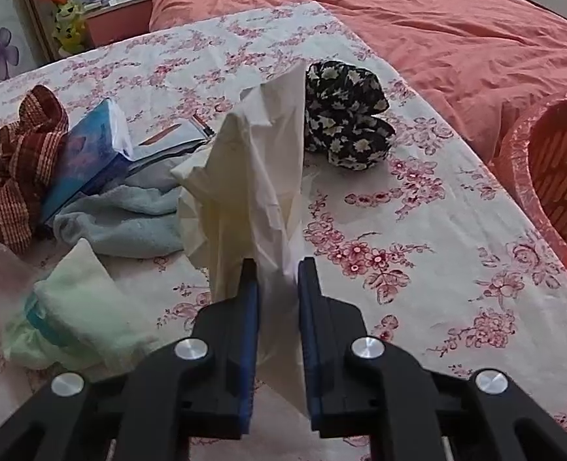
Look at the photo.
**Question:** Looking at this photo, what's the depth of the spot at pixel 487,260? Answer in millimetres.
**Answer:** 179 millimetres

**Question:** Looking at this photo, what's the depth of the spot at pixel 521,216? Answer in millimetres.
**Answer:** 193 millimetres

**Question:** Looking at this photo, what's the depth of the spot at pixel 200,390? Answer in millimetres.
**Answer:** 75 millimetres

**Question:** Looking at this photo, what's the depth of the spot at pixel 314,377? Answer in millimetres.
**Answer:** 79 millimetres

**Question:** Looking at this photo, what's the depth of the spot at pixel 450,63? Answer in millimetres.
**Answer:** 791 millimetres

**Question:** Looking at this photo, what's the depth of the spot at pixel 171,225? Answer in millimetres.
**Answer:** 206 millimetres

